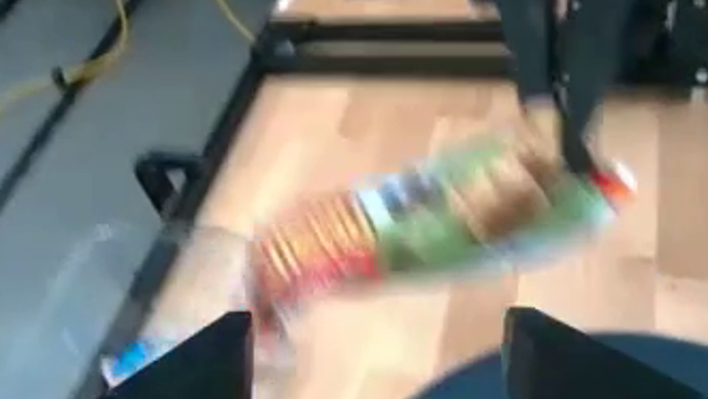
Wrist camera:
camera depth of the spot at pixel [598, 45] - 20.2 centimetres
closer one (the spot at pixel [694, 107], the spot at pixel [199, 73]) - The spot at pixel [694, 107]
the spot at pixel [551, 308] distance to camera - 50.3 centimetres
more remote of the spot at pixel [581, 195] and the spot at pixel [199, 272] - The spot at pixel [199, 272]
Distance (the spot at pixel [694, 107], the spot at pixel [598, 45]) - 46.2 centimetres
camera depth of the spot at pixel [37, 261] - 194.8 centimetres
